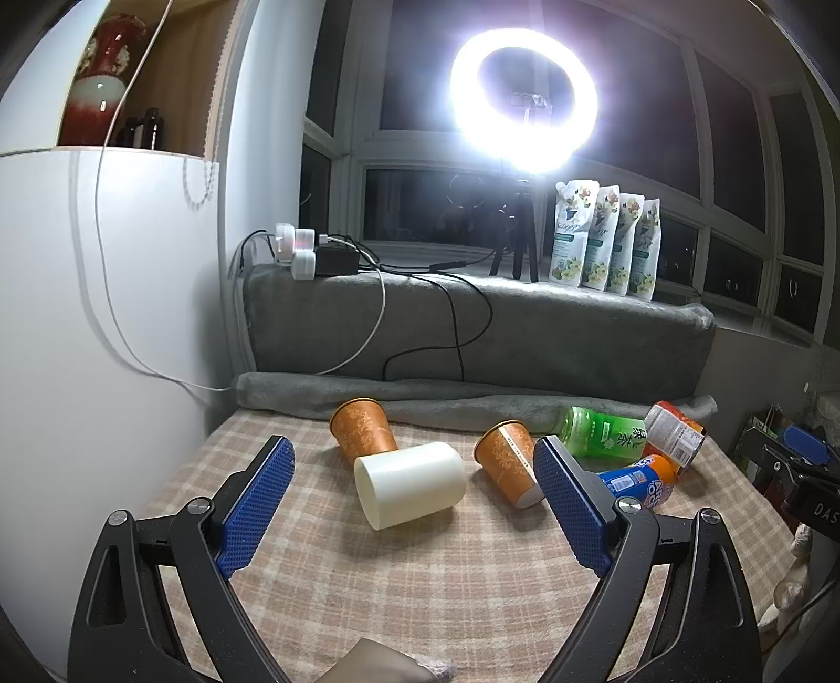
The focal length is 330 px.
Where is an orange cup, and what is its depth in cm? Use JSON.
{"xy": [360, 427], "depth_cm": 34.5}
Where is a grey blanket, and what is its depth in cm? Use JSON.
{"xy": [439, 404], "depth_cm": 44.6}
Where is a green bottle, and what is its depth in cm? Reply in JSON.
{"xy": [587, 432], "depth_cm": 35.8}
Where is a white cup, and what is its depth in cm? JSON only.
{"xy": [415, 482], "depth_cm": 27.1}
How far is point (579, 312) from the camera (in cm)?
42.7
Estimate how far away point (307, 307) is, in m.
0.459
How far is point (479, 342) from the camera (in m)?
0.454
